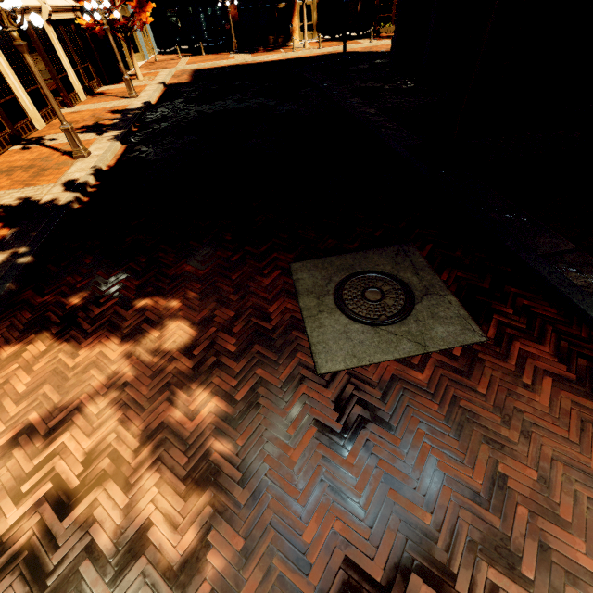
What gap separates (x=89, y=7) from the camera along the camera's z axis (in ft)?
40.7

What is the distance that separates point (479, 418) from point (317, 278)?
2598 millimetres

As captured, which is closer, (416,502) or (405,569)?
(405,569)

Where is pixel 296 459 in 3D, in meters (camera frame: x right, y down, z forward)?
(0.00, 1.50, 2.74)

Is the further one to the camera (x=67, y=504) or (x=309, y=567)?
(x=67, y=504)

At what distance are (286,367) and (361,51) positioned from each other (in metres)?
25.5

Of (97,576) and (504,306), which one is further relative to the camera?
(504,306)

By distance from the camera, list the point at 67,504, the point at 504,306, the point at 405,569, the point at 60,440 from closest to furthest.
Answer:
1. the point at 405,569
2. the point at 67,504
3. the point at 60,440
4. the point at 504,306

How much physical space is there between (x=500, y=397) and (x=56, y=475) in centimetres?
439

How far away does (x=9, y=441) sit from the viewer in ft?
10.1

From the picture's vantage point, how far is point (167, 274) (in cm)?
482

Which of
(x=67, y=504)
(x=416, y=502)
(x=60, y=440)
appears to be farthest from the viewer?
(x=60, y=440)

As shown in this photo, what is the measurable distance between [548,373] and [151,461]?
13.5 feet

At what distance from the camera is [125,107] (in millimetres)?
13492

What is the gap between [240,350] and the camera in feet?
12.0

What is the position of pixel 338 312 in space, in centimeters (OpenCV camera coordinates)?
(56, 22, 395)

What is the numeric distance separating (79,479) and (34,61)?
18.2m

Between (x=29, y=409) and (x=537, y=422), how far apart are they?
5294 millimetres

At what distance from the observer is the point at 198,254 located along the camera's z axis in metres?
5.15

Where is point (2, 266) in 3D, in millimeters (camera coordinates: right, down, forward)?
(-5066, -519, 5105)

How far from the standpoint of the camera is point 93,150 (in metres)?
9.26

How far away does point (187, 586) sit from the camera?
220 centimetres

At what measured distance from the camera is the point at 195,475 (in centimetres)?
271
